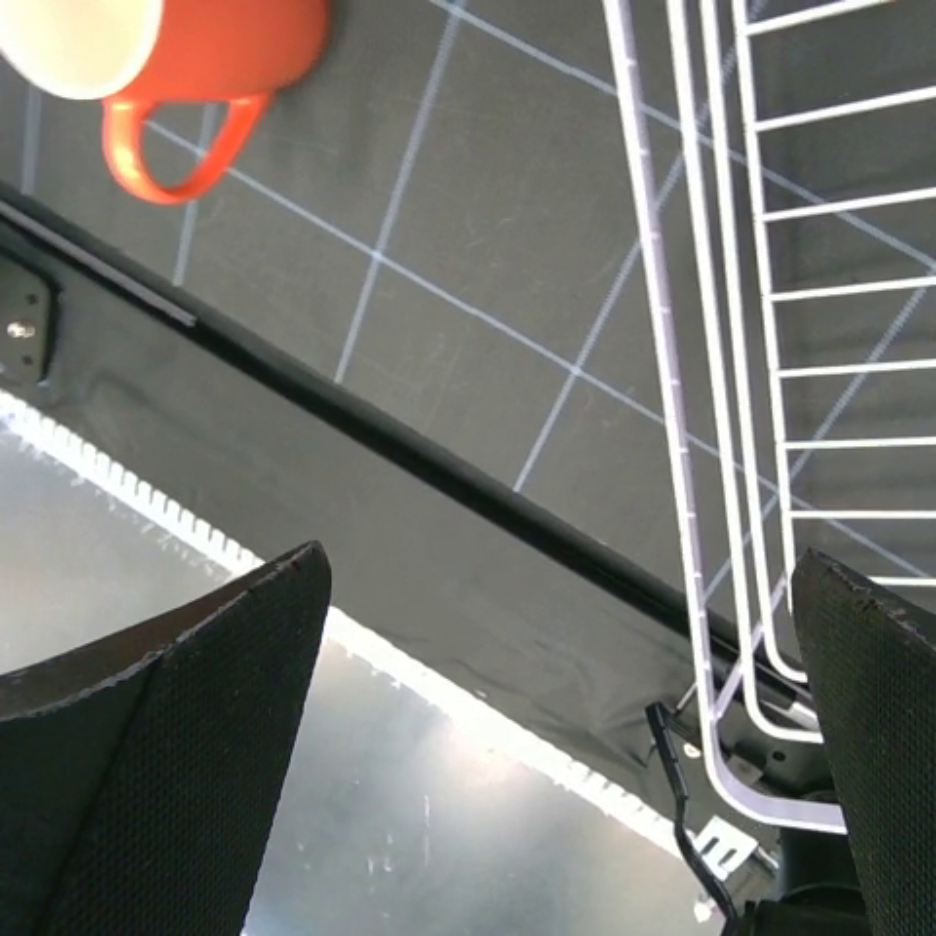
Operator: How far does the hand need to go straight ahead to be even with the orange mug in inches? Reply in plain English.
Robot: The orange mug: 6.9 inches.
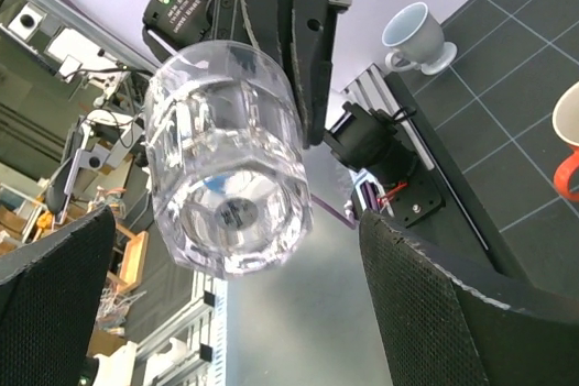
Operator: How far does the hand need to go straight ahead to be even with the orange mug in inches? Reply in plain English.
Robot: The orange mug: 7.9 inches.
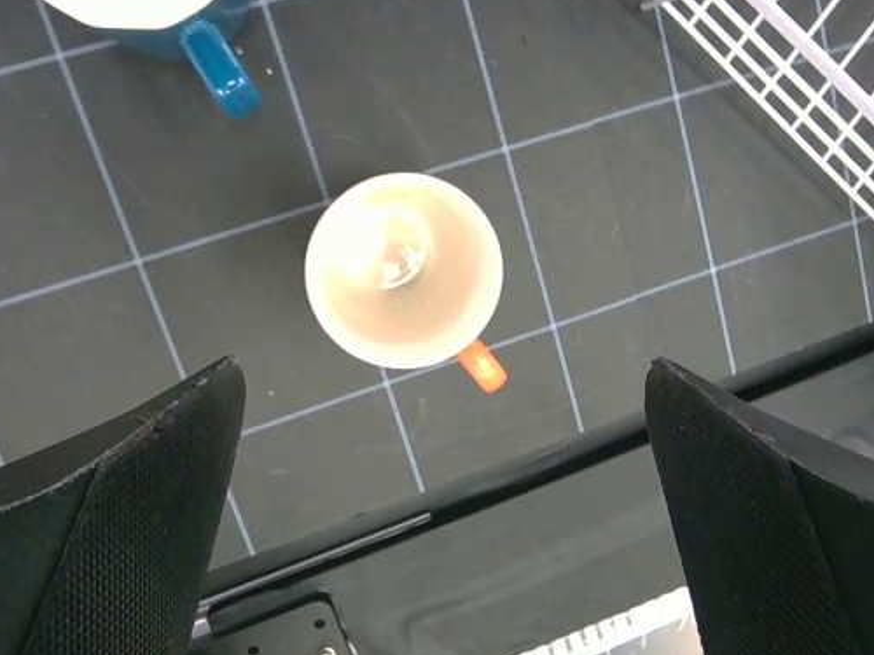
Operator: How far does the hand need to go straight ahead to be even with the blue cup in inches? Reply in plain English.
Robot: The blue cup: 6.2 inches.
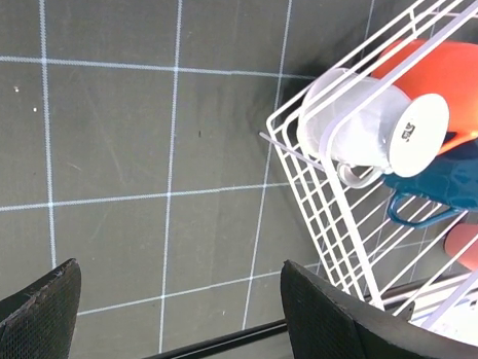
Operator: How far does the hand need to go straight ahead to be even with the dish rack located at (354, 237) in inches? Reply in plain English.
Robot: The dish rack: 4.9 inches.
